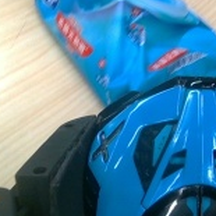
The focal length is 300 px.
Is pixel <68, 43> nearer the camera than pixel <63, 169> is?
no

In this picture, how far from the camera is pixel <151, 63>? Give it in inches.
8.8

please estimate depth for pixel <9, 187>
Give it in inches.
8.3

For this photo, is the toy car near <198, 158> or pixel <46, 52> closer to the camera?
toy car near <198, 158>

